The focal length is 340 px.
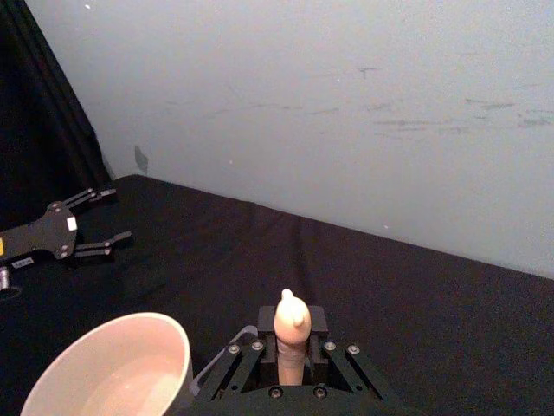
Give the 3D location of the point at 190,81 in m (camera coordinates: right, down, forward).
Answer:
(-0.142, -0.211, 0.566)

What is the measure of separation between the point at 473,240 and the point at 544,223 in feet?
0.24

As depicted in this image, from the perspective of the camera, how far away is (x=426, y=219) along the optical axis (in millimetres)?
416

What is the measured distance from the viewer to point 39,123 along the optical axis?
869 millimetres

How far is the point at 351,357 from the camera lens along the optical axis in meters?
0.13

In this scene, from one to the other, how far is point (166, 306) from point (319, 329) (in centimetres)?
33.2

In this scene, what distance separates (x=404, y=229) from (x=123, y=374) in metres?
0.36

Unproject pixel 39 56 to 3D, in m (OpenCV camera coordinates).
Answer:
(-0.566, -0.364, 0.811)

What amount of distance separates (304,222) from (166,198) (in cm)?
32.8

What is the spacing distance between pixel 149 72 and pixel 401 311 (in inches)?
22.73

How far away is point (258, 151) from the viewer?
547 mm

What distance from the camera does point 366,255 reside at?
0.43 metres

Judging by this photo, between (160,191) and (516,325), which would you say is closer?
(516,325)

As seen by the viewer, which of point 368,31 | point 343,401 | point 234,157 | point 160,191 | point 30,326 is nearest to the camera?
point 343,401

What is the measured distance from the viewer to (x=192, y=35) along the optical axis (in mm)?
506

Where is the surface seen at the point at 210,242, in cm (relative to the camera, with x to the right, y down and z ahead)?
(-10.0, 5.3, 53.2)

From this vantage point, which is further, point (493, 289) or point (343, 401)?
point (493, 289)

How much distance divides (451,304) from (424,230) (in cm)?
10.7

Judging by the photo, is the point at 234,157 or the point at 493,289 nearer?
the point at 493,289

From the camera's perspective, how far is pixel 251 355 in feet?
0.42

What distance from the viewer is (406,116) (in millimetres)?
367

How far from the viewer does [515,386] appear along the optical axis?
0.882 feet

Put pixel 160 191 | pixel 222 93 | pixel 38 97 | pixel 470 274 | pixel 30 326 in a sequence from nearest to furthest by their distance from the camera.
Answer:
pixel 470 274
pixel 30 326
pixel 222 93
pixel 160 191
pixel 38 97
